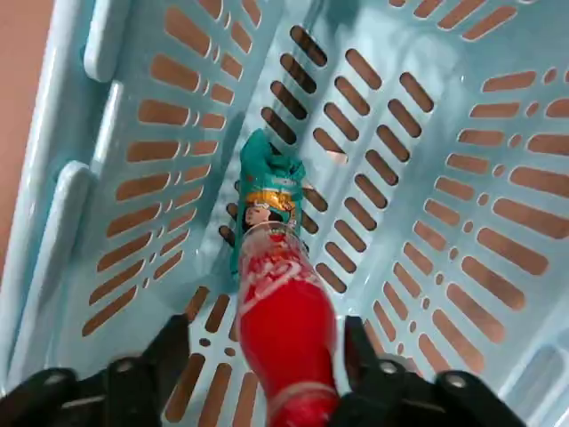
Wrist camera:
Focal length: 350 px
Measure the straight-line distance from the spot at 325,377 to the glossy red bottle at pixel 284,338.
0.8in.

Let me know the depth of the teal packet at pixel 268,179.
9.5in.

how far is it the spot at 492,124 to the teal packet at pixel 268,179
6.1in.

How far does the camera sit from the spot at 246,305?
5.9in.

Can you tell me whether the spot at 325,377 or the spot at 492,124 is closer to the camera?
The spot at 325,377.

